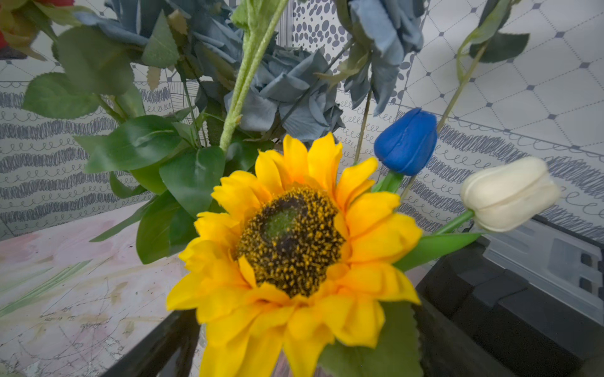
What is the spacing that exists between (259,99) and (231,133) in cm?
3.6

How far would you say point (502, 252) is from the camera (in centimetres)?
21.7

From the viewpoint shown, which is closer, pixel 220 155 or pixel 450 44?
pixel 220 155

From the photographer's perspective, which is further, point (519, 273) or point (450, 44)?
point (450, 44)

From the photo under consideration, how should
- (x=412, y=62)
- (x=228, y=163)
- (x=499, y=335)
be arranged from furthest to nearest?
(x=412, y=62) → (x=499, y=335) → (x=228, y=163)

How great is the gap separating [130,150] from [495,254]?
336 mm

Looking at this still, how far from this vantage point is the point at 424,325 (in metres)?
0.080

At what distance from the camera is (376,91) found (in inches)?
5.88

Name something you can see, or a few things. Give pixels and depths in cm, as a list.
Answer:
- blue tulip [406, 141]: 13.7 cm
- sunflower [294, 248]: 7.8 cm

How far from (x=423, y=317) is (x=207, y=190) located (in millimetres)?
133

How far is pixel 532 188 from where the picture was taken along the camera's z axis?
0.113 meters

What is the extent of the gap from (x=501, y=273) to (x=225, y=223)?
0.255 meters

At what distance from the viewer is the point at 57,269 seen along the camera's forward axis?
1.200 ft

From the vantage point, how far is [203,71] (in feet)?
0.609

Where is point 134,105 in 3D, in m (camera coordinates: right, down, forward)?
(-0.126, -0.057, 0.162)

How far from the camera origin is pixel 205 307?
67mm

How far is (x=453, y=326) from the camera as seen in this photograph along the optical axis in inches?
2.80

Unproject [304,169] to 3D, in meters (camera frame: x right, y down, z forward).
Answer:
(0.003, -0.007, 0.101)
